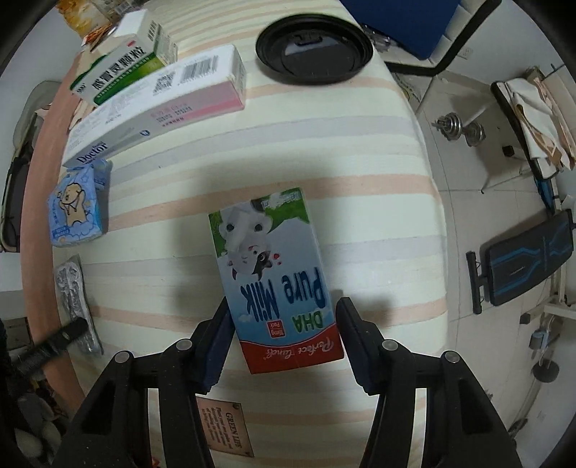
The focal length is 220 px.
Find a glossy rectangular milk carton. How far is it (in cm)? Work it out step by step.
Position in the image: (273, 280)
Endpoints: (224, 295), (323, 272)
Apparent size = sqrt((323 - 224)^2 + (295 - 272)^2) = 102 px
Actual size ≈ 4.7 cm
Depth = focal length * actual size / apparent size = 220 * 4.7 / 102 = 10.1 cm
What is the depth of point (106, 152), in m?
0.150
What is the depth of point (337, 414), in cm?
13.0
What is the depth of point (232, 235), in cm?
10.1
